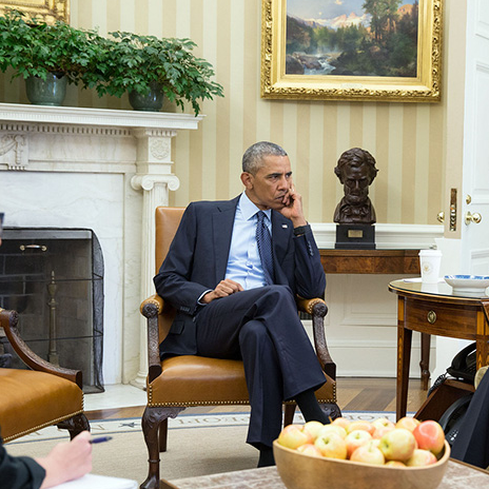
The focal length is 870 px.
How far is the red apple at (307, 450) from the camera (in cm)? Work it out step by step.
Edge pixels: (296, 449), (322, 455)
Real size ~ 5.1 cm
Size in pixels = sqrt((322 - 296)**2 + (455 - 449)**2) = 27 px
Distance = focal length * real size / size in pixels = 870 * 5.1 / 27 = 164.3 cm
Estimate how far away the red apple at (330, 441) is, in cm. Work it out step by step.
Edge pixels: (314, 443), (346, 443)
Real size ~ 6.1 cm
Size in pixels = 346 - 314 = 32 px
Distance = focal length * real size / size in pixels = 870 * 6.1 / 32 = 165.8 cm
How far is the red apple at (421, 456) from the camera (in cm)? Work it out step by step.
Edge pixels: (407, 461), (437, 461)
Real size ~ 5.6 cm
Size in pixels = 437 - 407 = 30 px
Distance = focal length * real size / size in pixels = 870 * 5.6 / 30 = 162.4 cm
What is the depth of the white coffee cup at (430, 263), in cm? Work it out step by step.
Edge pixels: (430, 248), (430, 283)
Real size ~ 13.5 cm
Size in pixels = 283 - 248 = 35 px
Distance = focal length * real size / size in pixels = 870 * 13.5 / 35 = 335.6 cm
